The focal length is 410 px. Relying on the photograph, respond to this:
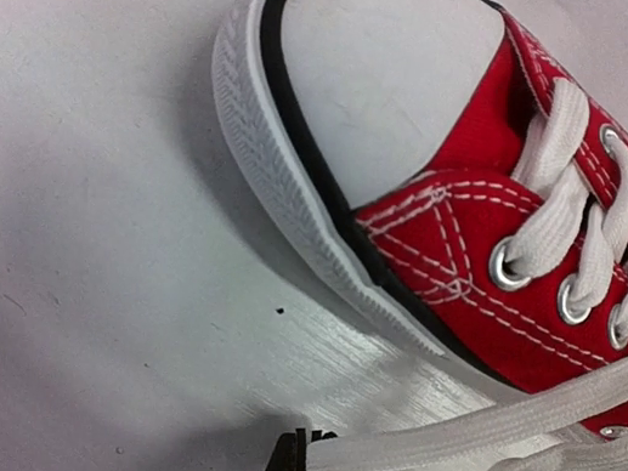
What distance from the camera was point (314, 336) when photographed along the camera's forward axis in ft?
0.335

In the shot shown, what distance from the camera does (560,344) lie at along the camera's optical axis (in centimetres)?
6.8

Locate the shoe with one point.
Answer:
(457, 244)

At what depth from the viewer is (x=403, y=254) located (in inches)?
2.71

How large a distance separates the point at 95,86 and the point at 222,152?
4.2 centimetres

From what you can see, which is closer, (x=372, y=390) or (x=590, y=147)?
(x=590, y=147)

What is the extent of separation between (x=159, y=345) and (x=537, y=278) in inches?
3.32

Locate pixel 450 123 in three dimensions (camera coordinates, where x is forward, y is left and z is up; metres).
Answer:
(0.069, -0.024, 0.020)

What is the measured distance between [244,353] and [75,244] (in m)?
0.051

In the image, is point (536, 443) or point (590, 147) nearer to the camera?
point (590, 147)

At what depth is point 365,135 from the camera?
6.5 centimetres

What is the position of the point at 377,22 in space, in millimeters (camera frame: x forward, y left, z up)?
(66, -11, 38)

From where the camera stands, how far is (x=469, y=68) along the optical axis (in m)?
0.072

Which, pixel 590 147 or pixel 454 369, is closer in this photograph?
pixel 590 147

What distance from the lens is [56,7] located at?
0.098 m

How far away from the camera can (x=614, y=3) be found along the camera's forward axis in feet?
0.520

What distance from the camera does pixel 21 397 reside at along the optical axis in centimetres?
8.3

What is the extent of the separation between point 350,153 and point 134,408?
7.9cm

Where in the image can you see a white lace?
[481,420]
